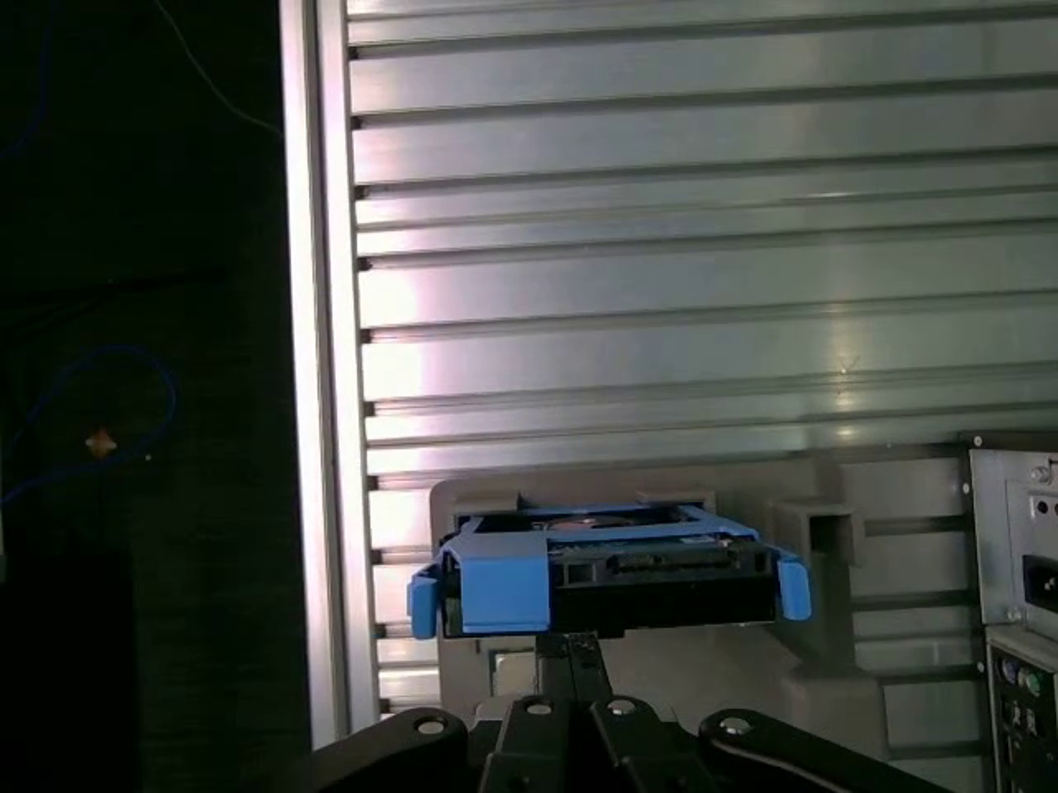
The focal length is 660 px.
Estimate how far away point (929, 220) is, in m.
0.354
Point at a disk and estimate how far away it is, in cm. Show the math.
Location: (605, 572)
Endpoints: (412, 578), (805, 563)
Span in the image = √((805 - 412)² + (578 - 563)²) = 393 px
Actual span ≈ 11.4 cm
Depth = focal length · actual span / span in the image = 660 · 11.4 / 393 = 19.1 cm
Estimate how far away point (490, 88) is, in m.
0.358
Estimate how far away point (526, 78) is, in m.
0.358
